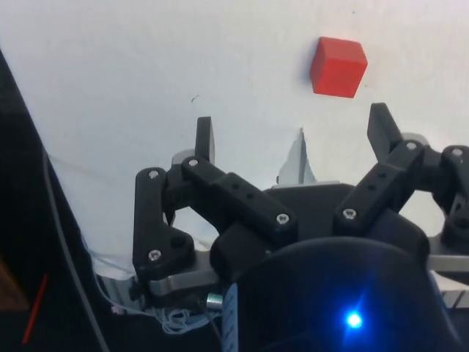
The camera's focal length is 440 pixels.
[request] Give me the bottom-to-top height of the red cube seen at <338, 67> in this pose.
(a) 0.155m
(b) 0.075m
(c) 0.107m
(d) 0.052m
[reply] d
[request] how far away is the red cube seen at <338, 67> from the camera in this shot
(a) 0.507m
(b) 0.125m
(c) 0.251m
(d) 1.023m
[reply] a
